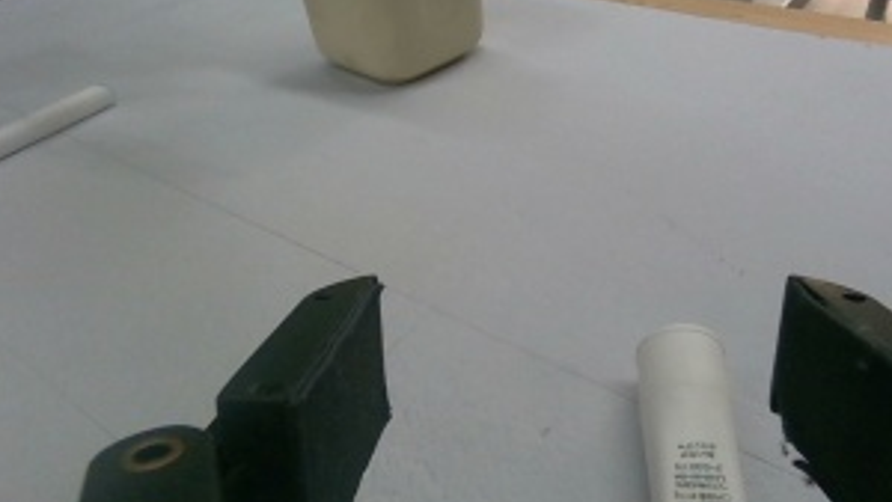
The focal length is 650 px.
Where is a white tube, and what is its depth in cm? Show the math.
Location: (697, 476)
Edge pixels: (648, 489), (743, 480)
Apparent size = √((743 − 648)² + (489 − 480)²) = 95 px
True size ≈ 2.1 cm
Distance = focal length × true size / apparent size = 650 × 2.1 / 95 = 14.4 cm
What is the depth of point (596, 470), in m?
0.171
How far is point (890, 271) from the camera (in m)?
0.224
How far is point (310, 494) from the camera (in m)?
0.071
